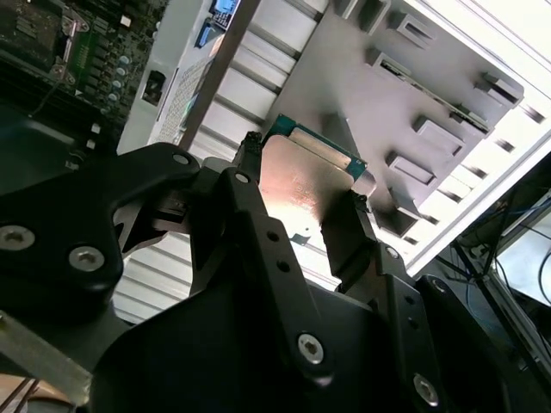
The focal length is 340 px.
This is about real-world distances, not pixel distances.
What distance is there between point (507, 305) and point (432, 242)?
0.818 m

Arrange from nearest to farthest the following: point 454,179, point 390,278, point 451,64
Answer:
point 390,278 → point 451,64 → point 454,179

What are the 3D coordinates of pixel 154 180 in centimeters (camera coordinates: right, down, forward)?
(-3.2, -0.7, 9.2)

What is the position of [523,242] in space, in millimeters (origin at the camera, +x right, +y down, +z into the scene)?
(960, 144, 1302)

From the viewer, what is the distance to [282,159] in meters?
0.142

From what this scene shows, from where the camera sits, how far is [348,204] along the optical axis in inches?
5.74

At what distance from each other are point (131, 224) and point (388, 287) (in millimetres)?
72

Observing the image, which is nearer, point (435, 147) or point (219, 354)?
point (219, 354)

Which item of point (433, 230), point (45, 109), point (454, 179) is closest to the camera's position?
point (45, 109)

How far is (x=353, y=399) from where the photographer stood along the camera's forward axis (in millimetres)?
63

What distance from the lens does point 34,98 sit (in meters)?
0.352

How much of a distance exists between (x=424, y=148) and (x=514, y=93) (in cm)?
9.5

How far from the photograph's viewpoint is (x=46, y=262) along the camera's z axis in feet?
0.193

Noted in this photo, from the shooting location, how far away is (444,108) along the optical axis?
357mm

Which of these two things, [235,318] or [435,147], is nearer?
[235,318]

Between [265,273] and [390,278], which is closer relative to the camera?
[265,273]

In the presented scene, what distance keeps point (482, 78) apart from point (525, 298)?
65.62 inches

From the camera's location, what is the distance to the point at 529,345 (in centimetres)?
107.1

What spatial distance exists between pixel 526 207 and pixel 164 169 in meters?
1.336

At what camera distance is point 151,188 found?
0.297 ft

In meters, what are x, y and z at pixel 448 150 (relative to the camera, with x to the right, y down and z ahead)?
(0.190, -0.060, 0.371)

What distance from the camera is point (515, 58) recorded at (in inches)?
13.09
